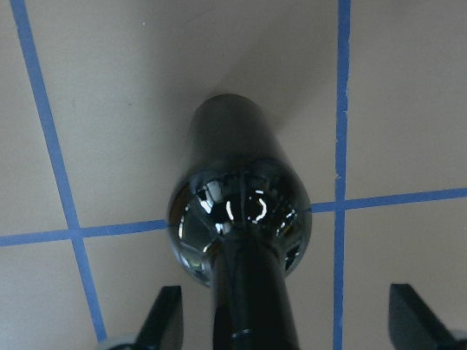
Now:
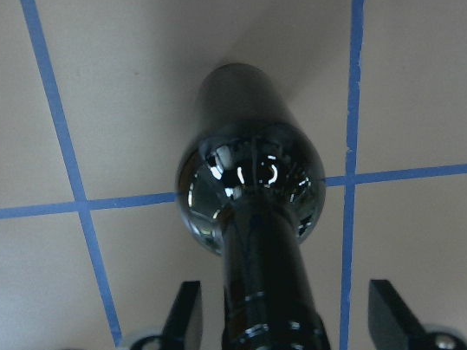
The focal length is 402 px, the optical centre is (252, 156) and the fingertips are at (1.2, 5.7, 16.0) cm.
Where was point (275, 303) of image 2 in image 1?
[257, 341]
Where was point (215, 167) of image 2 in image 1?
[205, 201]
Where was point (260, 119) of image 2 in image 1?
[248, 155]
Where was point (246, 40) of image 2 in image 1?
[237, 72]
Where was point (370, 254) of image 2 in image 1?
[362, 278]
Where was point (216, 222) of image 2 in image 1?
[205, 255]
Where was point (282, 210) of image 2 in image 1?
[269, 244]
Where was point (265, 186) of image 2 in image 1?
[253, 222]
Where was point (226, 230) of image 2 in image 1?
[214, 264]
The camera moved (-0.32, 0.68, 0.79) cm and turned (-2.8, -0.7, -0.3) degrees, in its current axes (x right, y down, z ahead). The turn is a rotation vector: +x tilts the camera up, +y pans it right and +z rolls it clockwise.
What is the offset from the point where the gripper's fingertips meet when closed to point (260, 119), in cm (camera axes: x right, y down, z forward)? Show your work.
Same point in image 1: (248, 155)
Lens distortion: small
With the camera's turn undone = (248, 155) rotated by (2.8, 0.7, 0.3) degrees = (253, 135)
Shift in y = 135 − 119 = 16 px
Pixels from centre = 135 − 156 = -21 px
Depth = (focal length × move down − pixels from centre × move ahead) ÷ shift = (402 × 0.68 − (-21) × 0.79) ÷ 16 = (273.36 − (-16.59)) ÷ 16 = 289.95 ÷ 16 = 18.1 cm
Right of the camera = (x − centre x) × depth ÷ focal length = (260 − 252) × 18.1 ÷ 402 = 0.4 cm
Down from the camera = (y − centre y) × depth ÷ focal length = (119 − 156) × 18.1 ÷ 402 = -1.7 cm
Offset = (right, down, depth) − fingertips = (0.4, -1.7, 18.1) − (1.2, 5.7, 16.0) = (-0.8, -7.4, 2.1) cm
Would the fingertips close on that exact spot? no
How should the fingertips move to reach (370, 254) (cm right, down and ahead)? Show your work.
Same point in image 1: (362, 278)
Lens distortion: small
With the camera's turn undone = (362, 278) rotated by (2.8, 0.7, 0.3) degrees = (365, 258)
Shift in x = 365 − 370 = -5 px, too small to triangulate
Depth ≈ 40.0 cm
Right of the camera = (x − centre x) × depth ÷ focal length = (370 − 252) × 40.0 ÷ 402 = 11.7 cm
Down from the camera = (y − centre y) × depth ÷ focal length = (254 − 156) × 40.0 ÷ 402 = 9.8 cm
Offset = (right, down, depth) − fingertips = (11.7, 9.8, 40.0) − (1.2, 5.7, 16.0) = (10.5, 4.1, 24.0) cm
Would the fingertips close on that exact spot? no
